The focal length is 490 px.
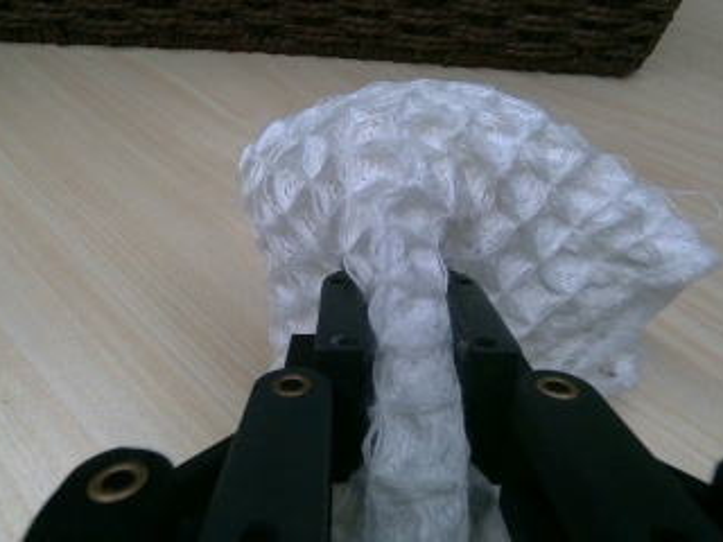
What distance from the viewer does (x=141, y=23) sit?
9.12 inches

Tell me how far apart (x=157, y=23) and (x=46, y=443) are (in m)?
0.192

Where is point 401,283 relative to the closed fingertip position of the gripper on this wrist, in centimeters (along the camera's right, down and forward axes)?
(0.1, -0.4, -2.5)

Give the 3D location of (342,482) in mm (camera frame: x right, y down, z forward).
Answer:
(-3, 34, 78)

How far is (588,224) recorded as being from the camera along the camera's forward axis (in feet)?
0.356

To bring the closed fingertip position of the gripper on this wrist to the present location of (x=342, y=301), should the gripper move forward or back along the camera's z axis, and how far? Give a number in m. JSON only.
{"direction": "back", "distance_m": 0.023}

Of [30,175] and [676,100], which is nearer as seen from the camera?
[30,175]

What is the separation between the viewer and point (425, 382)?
0.077m

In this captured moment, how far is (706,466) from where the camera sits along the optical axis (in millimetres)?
146

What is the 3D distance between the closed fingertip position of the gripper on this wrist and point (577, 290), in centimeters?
4.4

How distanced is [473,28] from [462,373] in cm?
19.8

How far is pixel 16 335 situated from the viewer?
0.157 meters

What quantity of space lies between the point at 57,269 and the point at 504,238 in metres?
0.154

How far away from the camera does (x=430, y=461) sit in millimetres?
72

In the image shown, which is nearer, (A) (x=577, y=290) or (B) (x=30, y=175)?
(A) (x=577, y=290)

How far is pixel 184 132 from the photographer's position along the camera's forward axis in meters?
0.213

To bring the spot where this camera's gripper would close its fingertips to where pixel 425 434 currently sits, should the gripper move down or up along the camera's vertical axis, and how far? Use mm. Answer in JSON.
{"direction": "down", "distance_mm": 18}

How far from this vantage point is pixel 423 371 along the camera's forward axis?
3.10 inches

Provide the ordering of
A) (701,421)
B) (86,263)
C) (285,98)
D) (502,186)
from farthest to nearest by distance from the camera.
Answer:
(285,98)
(86,263)
(701,421)
(502,186)

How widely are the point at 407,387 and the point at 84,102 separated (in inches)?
8.60

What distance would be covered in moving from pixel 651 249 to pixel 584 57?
16.8cm

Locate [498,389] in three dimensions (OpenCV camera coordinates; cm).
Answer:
(2.1, 1.8, 7.7)

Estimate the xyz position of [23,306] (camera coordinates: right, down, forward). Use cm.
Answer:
(-11.5, 1.2, 16.3)

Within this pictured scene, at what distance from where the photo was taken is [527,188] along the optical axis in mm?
107

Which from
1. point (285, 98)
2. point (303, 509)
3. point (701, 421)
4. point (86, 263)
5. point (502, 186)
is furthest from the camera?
point (285, 98)

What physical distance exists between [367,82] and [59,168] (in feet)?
0.463

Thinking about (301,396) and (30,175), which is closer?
(301,396)
